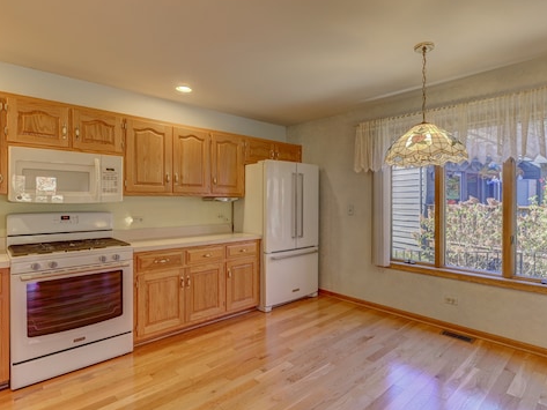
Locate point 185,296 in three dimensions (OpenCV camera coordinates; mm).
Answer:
(-879, 929, 3377)

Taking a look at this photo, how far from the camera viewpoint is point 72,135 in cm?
302

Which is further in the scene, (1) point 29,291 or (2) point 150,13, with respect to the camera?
(1) point 29,291

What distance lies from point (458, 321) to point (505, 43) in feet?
8.32

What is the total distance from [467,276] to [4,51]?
175 inches

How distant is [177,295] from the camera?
3.32m

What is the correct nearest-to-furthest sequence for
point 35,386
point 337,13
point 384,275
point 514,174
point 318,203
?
point 337,13
point 35,386
point 514,174
point 384,275
point 318,203

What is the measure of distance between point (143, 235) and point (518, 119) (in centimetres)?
381

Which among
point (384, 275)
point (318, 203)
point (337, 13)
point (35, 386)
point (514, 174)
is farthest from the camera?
point (318, 203)

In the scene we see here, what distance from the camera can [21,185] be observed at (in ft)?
9.05

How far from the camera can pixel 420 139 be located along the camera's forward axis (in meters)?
2.08

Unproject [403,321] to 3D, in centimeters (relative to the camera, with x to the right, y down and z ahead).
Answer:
(144, 129, 355)

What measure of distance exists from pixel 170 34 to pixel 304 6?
97 cm

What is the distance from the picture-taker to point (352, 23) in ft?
7.11

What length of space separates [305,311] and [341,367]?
1361mm

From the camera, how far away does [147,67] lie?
294 centimetres

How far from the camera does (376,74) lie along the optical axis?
3006 mm

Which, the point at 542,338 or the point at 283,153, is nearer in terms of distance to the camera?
the point at 542,338

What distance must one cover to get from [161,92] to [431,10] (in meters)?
2.67

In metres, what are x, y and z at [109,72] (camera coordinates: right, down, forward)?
(-1.44, -1.17, 3.06)

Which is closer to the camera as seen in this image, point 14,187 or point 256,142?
point 14,187

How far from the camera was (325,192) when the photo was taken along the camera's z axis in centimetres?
462

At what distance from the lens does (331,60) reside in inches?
107
